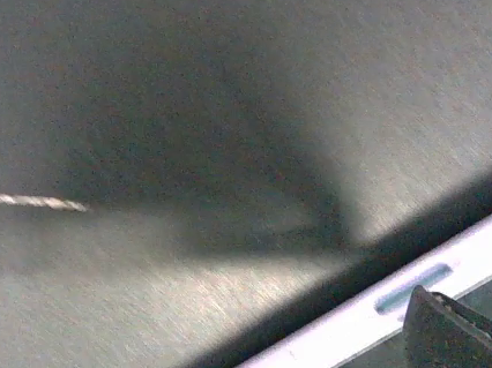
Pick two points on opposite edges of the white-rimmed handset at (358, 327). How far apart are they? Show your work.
True size ≈ 1.1 cm
Edges: (345, 304), (370, 346)
Size in pixels = √((370 − 345)² + (346 − 304)²) = 49 px
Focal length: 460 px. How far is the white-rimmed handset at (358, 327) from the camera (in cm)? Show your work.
Distance = focal length × true size / size in pixels = 460 × 1.1 / 49 = 10.3 cm
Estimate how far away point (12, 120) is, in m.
0.099
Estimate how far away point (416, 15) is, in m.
0.095
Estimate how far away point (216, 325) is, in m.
0.115
